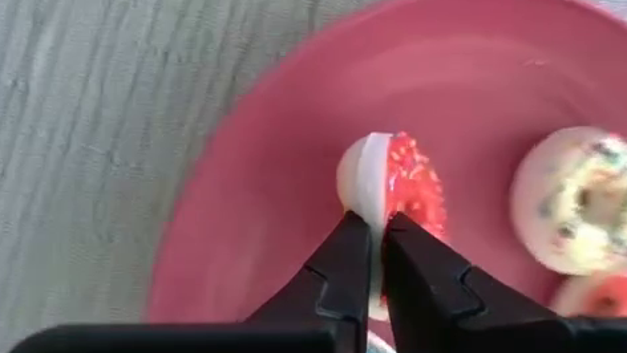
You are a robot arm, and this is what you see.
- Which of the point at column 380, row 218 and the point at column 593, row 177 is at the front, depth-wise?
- the point at column 380, row 218
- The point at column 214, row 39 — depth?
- ~127 mm
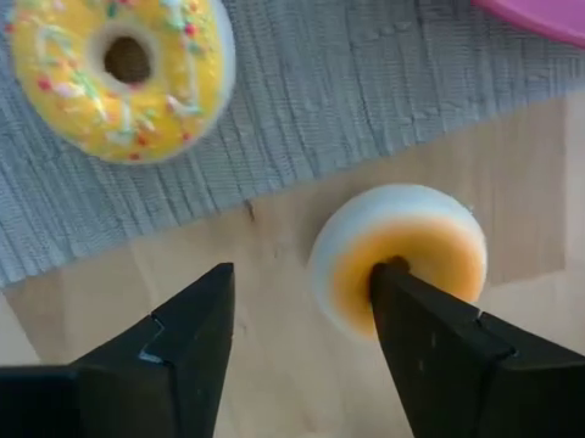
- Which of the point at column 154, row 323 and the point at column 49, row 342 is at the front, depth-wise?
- the point at column 154, row 323
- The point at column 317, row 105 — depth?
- ~110 mm
